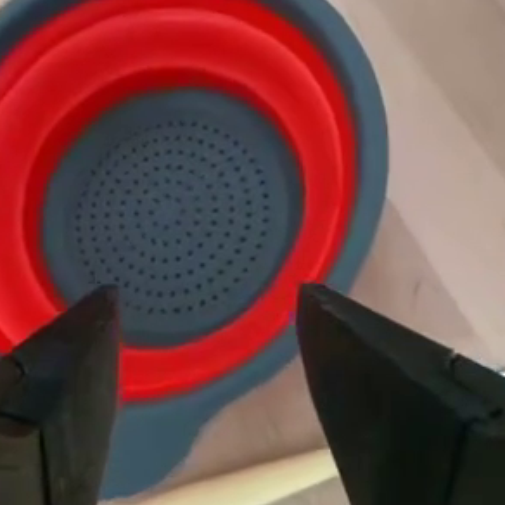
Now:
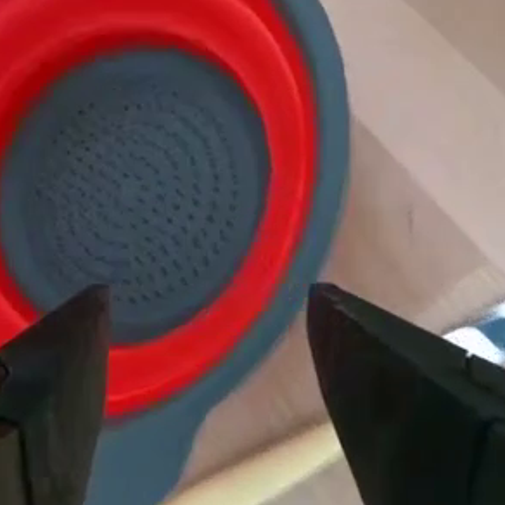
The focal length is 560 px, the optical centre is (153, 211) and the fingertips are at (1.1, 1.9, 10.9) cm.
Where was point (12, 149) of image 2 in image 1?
[69, 154]
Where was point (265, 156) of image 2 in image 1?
[299, 202]
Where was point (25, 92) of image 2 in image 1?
[90, 108]
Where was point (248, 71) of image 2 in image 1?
[297, 126]
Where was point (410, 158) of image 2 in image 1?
[424, 232]
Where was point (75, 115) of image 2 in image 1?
[130, 135]
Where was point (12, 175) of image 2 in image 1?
[64, 178]
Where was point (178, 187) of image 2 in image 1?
[214, 216]
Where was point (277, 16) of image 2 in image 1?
[334, 83]
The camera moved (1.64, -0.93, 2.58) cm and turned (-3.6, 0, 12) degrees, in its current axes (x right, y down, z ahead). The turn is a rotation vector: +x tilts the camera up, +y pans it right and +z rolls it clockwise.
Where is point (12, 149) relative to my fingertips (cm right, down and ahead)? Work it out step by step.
Same point in image 1: (69, 154)
Lens distortion: small
Without the rotation = (69, 154) rotated by (3.6, 0, -12) degrees = (55, 137)
Parallax in x = 55 - 12 = 43 px
Pixels from centre = 55 - 153 = -98 px
Depth = (focal length × move right - pixels from centre × move ahead) / parallax = (560 × 1.64 - (-98) × 2.58) / 43 = (918.4 - (-252.84)) / 43 = 1171.24 / 43 = 27.2 cm
Right of the camera = (x - centre x) × depth / focal length = (12 - 153) × 27.2 / 560 = -6.8 cm
Down from the camera = (y - centre y) × depth / focal length = (149 - 211) × 27.2 / 560 = -3.0 cm
From the fingertips = (right, down, depth) - fingertips = (-6.8, -3.0, 27.2) - (1.1, 1.9, 10.9) = (-7.9, -4.9, 16.3) cm
If I closed now, would that point be between the fingertips? no
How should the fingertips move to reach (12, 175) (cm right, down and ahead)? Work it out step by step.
Same point in image 1: (64, 178)
Lens distortion: small
Without the rotation = (64, 178) rotated by (3.6, 0, -12) degrees = (55, 162)
Parallax in x = 55 - 12 = 43 px
Pixels from centre = 55 - 153 = -98 px
Depth = (focal length × move right - pixels from centre × move ahead) / parallax = (560 × 1.64 - (-98) × 2.58) / 43 = (918.4 - (-252.84)) / 43 = 1171.24 / 43 = 27.2 cm
Right of the camera = (x - centre x) × depth / focal length = (12 - 153) × 27.2 / 560 = -6.8 cm
Down from the camera = (y - centre y) × depth / focal length = (175 - 211) × 27.2 / 560 = -1.7 cm
From the fingertips = (right, down, depth) - fingertips = (-6.8, -1.7, 27.2) - (1.1, 1.9, 10.9) = (-7.9, -3.6, 16.3) cm
If I closed now, would that point be between the fingertips? no
